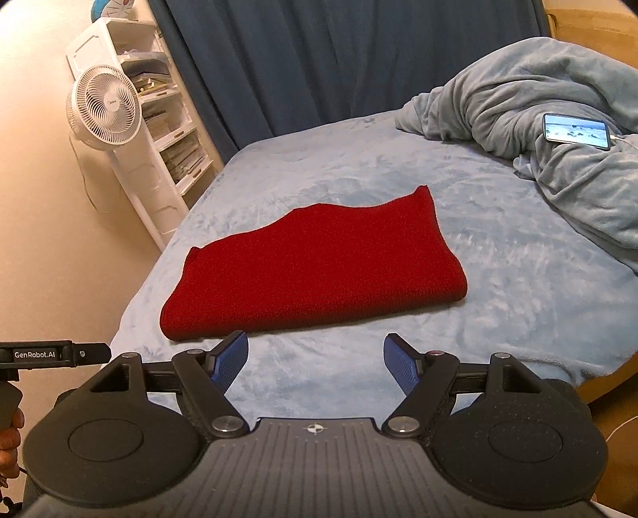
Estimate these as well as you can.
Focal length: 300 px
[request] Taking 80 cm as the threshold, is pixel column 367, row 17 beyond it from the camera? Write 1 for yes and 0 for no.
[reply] 1
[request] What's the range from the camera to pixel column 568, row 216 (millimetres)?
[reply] That's 437 mm.
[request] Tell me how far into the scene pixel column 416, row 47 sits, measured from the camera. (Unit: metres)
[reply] About 1.133 m from the camera.
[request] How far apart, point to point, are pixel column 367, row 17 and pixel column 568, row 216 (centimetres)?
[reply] 129.6 cm
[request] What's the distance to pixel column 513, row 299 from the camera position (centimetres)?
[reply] It's about 36.9 cm away.
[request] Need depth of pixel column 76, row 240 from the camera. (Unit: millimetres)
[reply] Around 853 mm.
